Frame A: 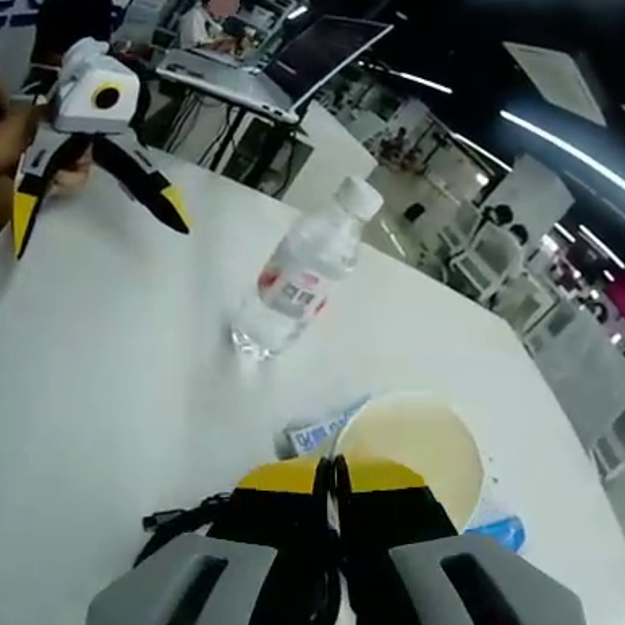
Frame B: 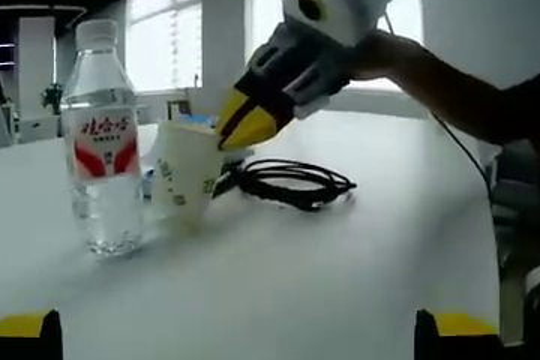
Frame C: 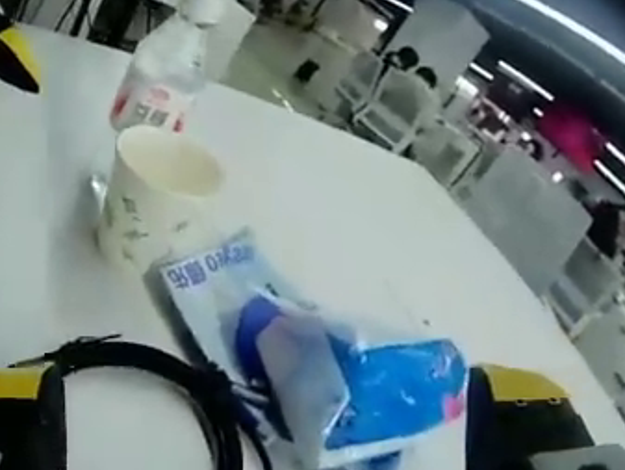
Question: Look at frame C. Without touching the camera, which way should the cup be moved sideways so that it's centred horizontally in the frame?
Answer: Right.

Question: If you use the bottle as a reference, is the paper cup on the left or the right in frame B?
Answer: Right.

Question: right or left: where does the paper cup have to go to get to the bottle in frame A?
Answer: Left.

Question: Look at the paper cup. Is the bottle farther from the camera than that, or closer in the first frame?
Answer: Farther.

